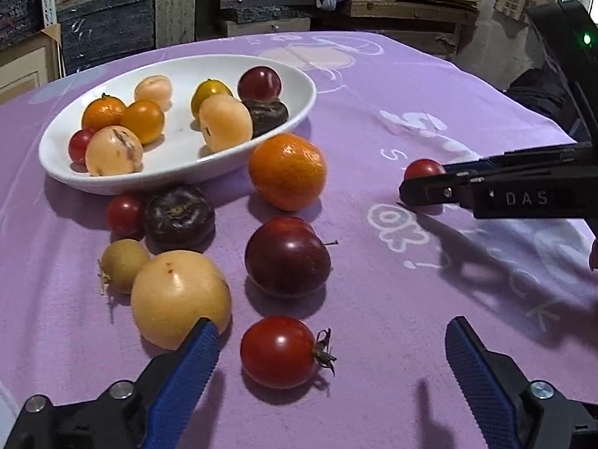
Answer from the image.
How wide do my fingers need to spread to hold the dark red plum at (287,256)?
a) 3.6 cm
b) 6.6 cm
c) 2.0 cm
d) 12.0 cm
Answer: a
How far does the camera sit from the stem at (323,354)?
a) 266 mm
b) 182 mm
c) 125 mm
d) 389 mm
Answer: c
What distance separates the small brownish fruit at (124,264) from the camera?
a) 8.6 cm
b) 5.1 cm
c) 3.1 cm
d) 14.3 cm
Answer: d
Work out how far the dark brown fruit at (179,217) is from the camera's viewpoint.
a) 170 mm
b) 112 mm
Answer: a
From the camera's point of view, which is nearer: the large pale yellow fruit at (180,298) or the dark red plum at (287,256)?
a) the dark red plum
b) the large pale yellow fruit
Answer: b
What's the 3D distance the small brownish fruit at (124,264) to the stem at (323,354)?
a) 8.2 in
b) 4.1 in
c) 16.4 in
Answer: b
